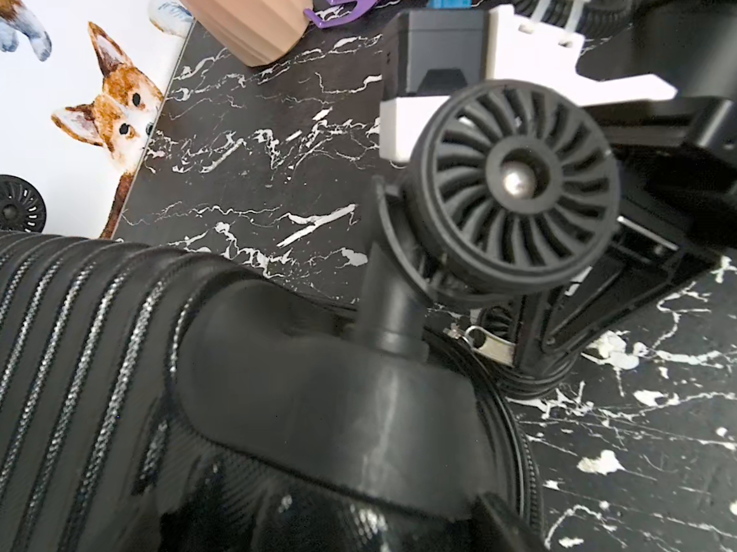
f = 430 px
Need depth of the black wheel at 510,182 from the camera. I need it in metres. From where the picture was taken, the black wheel at 510,182 is about 0.099 meters away.
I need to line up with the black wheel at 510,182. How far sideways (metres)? Lining my fingers up with the black wheel at 510,182 takes a sideways move of 0.044 meters right.
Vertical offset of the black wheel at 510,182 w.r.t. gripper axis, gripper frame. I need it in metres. The up/down offset of the black wheel at 510,182 from the tool axis, in the gripper's own frame, is 0.062 meters up.
